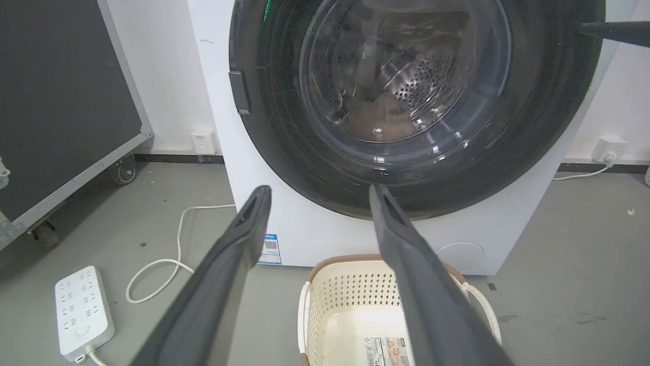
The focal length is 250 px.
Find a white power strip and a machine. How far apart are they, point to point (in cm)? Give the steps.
White power strip: at (84, 321), depth: about 52.6 cm
Machine: at (420, 97), depth: about 42.1 cm
Difference across the image: about 84.1 cm
Depth difference = 52.6 - 42.1 = 10.5 cm
Distance = sqrt(difference across the image^2 + depth difference^2) = sqrt(84.1^2 + 10.5^2) = 84.8 cm
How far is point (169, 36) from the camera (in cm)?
88.5
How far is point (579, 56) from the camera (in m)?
0.292
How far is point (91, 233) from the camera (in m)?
0.800
